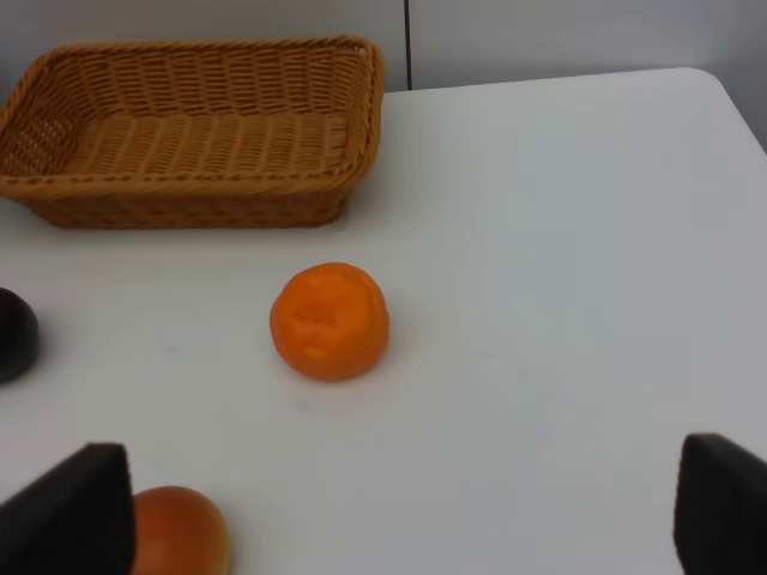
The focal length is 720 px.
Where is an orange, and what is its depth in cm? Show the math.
Position in the image: (328, 322)
Edges: (273, 339), (386, 306)
Size in pixels = √((386 − 273)² + (339 − 306)²) = 118 px
True size ≈ 7.1 cm
Depth = focal length × true size ÷ size in pixels = 720 × 7.1 ÷ 118 = 43.3 cm
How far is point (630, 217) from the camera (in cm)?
53.1
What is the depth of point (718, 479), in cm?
10.4
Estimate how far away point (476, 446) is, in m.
0.411
